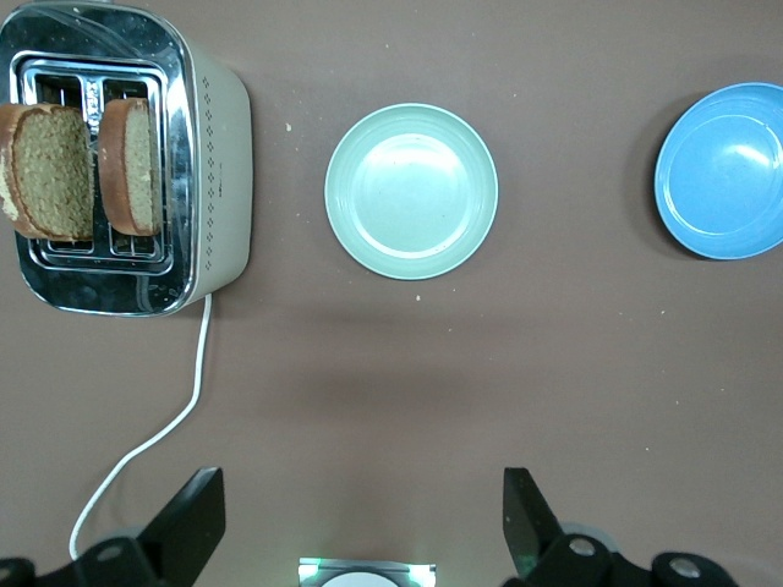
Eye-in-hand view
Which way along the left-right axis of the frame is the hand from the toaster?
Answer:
right
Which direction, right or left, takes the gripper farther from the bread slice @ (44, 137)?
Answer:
right
